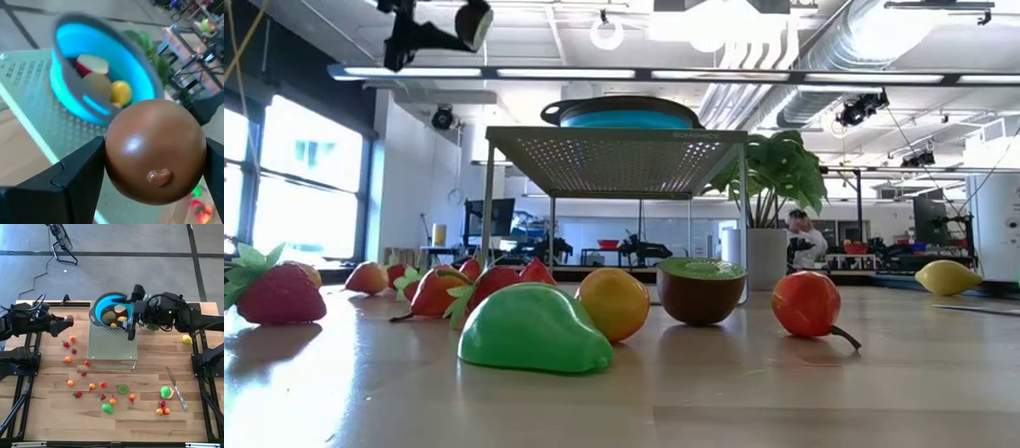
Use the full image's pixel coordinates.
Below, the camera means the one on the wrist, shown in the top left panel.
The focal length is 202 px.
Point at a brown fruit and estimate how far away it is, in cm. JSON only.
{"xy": [155, 149], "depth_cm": 8.2}
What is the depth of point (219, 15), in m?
4.409
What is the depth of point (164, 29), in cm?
168.8
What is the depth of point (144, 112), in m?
0.090
